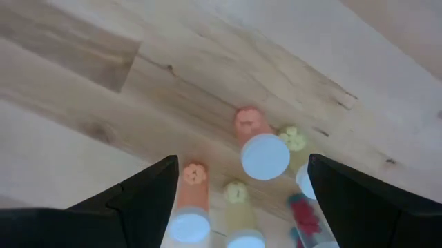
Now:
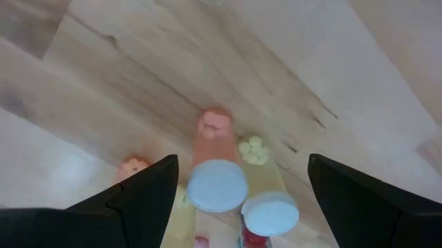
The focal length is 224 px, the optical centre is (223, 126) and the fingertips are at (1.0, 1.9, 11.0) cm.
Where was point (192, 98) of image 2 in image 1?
[231, 102]
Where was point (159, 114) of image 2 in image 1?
[209, 121]
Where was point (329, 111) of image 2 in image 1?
[349, 94]
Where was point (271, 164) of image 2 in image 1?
[308, 147]
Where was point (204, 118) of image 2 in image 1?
[238, 116]
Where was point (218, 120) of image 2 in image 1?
[251, 115]
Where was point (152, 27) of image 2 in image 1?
[197, 53]
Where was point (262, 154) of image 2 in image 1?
[300, 141]
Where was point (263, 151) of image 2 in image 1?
[299, 138]
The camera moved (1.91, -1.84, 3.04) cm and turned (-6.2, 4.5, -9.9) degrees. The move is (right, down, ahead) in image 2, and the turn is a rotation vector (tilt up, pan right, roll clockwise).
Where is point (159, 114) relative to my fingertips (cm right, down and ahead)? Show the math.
Same point in image 1: (209, 121)
Lens distortion: small
With the camera's turn undone = (209, 121) rotated by (6.2, -4.5, 9.9) degrees = (194, 93)
Shift in x = 194 - 159 = 35 px
Pixels from centre = 194 - 223 = -29 px
Depth = (focal length * move right - pixels from centre * move ahead) / shift = (224 * 1.91 - (-29) * 3.04) / 35 = (427.84 - (-88.16)) / 35 = 516 / 35 = 14.7 cm
Right of the camera = (x - centre x) * depth / focal length = (159 - 223) * 14.7 / 224 = -4.2 cm
Down from the camera = (y - centre y) * depth / focal length = (114 - 126) * 14.7 / 224 = -0.8 cm
Offset = (right, down, depth) - fingertips = (-4.2, -0.8, 14.7) - (1.0, 1.9, 11.0) = (-5.2, -2.7, 3.7) cm
Would closing now pinch that exact spot? no
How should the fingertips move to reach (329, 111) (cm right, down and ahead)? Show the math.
Same point in image 1: (349, 94)
Lens distortion: small
With the camera's turn undone = (349, 94) rotated by (6.2, -4.5, 9.9) degrees = (334, 91)
Shift in y = 91 - 111 = -20 px
Pixels from centre = 91 - 126 = -35 px
Depth = (focal length * move down - pixels from centre * move ahead) / shift = (224 * (-1.84) - (-35) * 3.04) / (-20) = (-412.16 - (-106.4)) / (-20) = -305.76 / (-20) = 15.3 cm
Right of the camera = (x - centre x) * depth / focal length = (329 - 223) * 15.3 / 224 = 7.2 cm
Down from the camera = (y - centre y) * depth / focal length = (111 - 126) * 15.3 / 224 = -1.0 cm
Offset = (right, down, depth) - fingertips = (7.2, -1.0, 15.3) - (1.0, 1.9, 11.0) = (6.2, -2.9, 4.3) cm
Would closing now pinch that exact spot? no
